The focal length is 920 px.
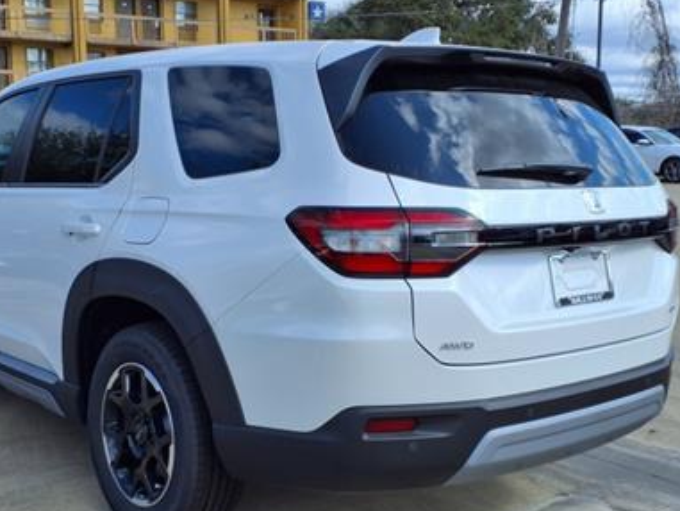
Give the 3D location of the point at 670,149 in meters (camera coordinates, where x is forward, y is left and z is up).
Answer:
(24.86, -8.65, 2.80)

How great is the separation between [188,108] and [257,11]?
127 ft

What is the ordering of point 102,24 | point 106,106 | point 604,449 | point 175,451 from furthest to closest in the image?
1. point 102,24
2. point 604,449
3. point 106,106
4. point 175,451

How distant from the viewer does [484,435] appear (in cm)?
284

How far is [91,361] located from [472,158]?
1797mm

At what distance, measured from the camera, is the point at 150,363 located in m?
3.23

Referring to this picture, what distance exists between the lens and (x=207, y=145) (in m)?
3.17

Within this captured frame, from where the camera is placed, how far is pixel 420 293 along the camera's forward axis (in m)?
2.69

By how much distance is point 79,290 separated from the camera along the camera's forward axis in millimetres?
3548

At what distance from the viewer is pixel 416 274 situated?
269cm

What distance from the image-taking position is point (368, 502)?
385 cm

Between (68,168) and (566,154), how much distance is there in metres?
2.02

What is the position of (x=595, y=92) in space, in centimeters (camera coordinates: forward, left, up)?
(367, -99, 64)

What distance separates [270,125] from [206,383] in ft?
2.85

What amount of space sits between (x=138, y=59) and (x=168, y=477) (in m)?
1.66

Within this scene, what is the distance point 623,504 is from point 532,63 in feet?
6.16

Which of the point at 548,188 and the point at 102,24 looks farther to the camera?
the point at 102,24

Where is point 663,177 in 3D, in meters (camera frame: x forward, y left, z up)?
(25.20, -8.59, 2.08)

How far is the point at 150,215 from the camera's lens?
3261 mm

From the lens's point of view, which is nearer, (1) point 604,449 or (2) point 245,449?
(2) point 245,449

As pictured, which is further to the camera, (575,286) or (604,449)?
(604,449)

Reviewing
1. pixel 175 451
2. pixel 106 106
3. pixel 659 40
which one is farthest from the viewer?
pixel 659 40

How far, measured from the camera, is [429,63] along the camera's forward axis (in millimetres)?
3019
